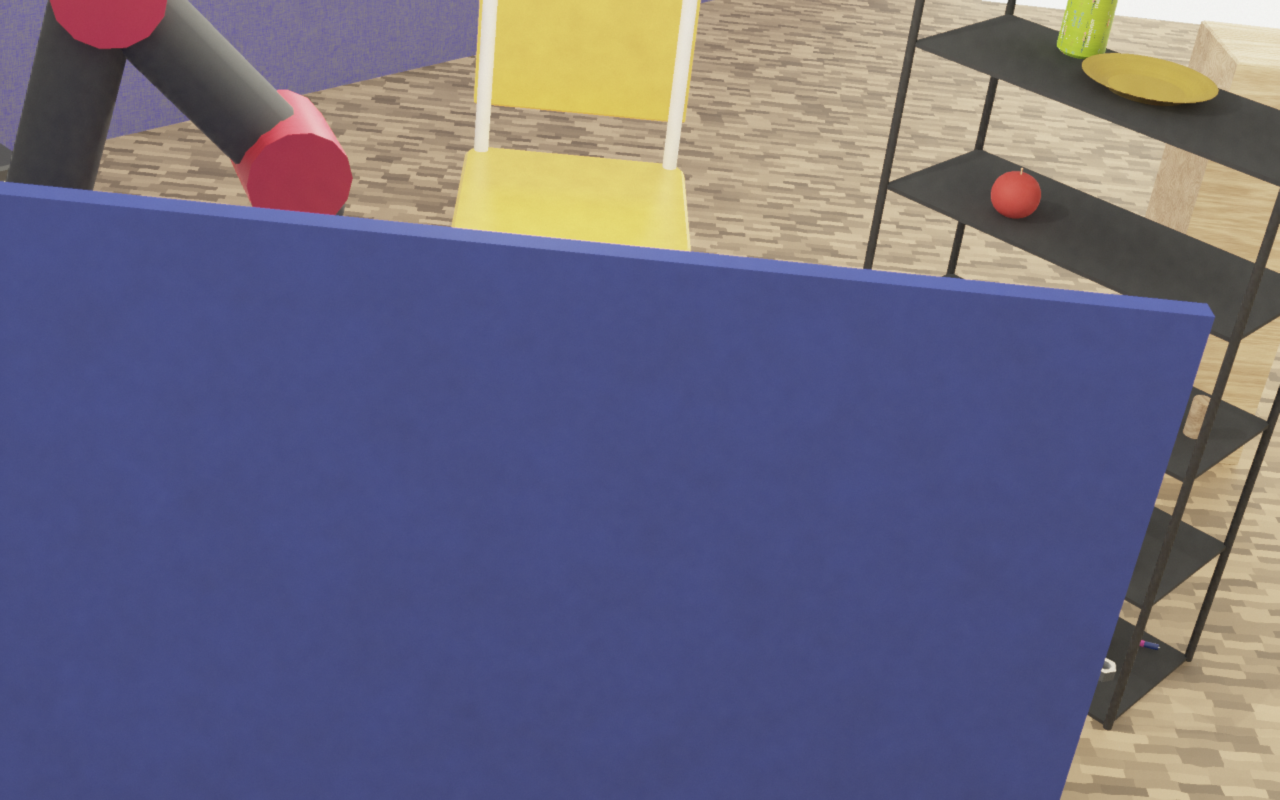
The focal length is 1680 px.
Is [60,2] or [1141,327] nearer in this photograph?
[1141,327]

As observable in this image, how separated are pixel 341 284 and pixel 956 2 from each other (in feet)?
17.46

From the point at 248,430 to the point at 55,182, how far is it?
19.02 inches

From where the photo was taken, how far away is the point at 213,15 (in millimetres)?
4404

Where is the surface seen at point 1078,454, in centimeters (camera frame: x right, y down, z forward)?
(32.7, 4.1, 125.6)

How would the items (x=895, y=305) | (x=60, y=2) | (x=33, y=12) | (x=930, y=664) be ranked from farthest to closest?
(x=33, y=12), (x=60, y=2), (x=930, y=664), (x=895, y=305)

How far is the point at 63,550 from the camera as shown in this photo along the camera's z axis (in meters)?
1.31

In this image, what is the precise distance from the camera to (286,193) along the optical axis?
5.354 ft

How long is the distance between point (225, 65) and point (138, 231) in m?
0.46

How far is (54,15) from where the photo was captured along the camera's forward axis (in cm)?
153.2

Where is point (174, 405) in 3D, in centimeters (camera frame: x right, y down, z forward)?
(-34.4, 0.4, 124.3)

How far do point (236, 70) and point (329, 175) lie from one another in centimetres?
13.1

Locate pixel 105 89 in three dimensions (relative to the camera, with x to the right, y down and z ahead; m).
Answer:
(-0.498, -0.290, 1.571)

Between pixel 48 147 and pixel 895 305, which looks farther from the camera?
pixel 48 147

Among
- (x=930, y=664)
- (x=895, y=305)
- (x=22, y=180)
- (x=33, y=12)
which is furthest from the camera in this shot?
(x=33, y=12)

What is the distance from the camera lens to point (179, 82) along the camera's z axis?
157.5cm

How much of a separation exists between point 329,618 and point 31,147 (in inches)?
22.53

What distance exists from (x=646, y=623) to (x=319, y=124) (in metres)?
0.63

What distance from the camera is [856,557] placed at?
51.48 inches

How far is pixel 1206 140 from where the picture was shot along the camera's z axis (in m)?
2.38

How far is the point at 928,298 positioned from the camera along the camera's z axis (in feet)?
3.90

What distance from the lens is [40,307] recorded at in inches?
47.33
